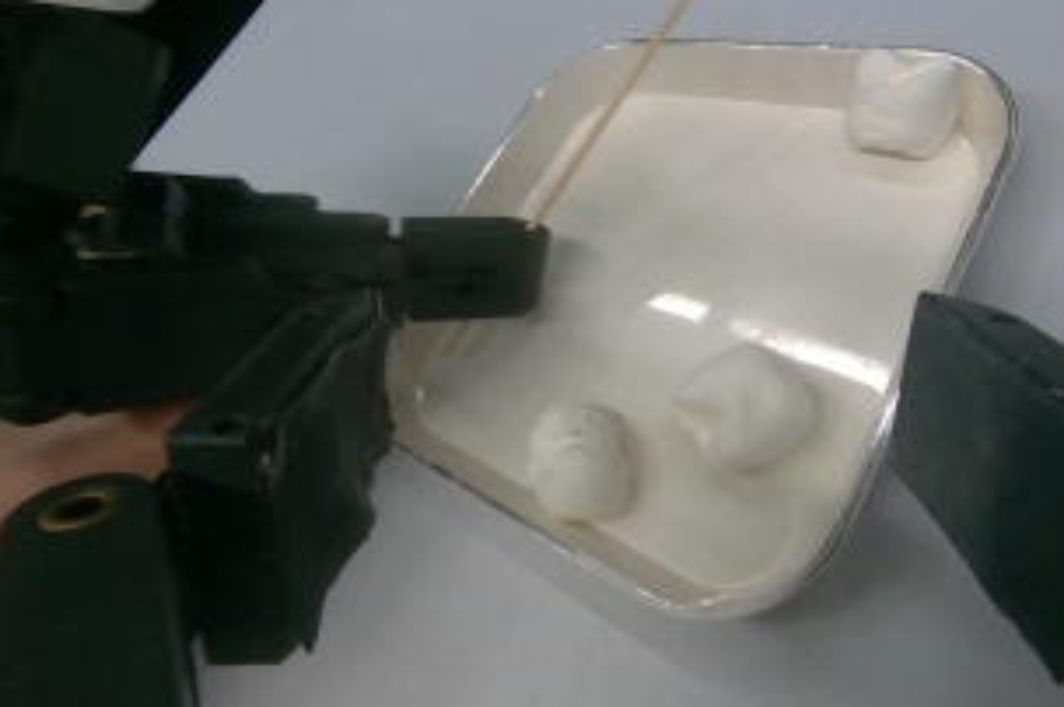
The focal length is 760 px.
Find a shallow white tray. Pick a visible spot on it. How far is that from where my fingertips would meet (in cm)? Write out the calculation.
Where the fingertips would meet: pixel (626, 345), depth ≈ 11.2 cm
Shallow white tray: pixel (743, 232), depth ≈ 21.2 cm
Ahead = object depth − fingertip depth = 21.2 − 11.2 = 10.0 cm
Right of the fingertips ≈ 4.1 cm
Down from the fingertips ≈ -2.5 cm
Distance = √(ahead² + right² + down²) = √(10.0² + 4.1² + (-2.5)²) = 11.1 cm
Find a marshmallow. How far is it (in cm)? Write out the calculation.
Location: (904, 96)
Opposite edges: (853, 98), (957, 111)
Apparent size = √((957 − 853)² + (111 − 98)²) = 105 px
Physical size ≈ 2.5 cm
Depth = focal length × physical size ÷ apparent size = 760 × 2.5 ÷ 105 = 18.1 cm
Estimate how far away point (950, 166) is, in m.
0.19
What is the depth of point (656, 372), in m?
0.20
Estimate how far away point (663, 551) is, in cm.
17.5
